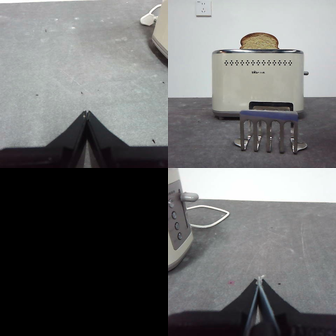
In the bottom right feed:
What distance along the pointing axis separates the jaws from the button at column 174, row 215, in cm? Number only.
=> 16.8
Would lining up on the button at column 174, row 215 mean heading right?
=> no
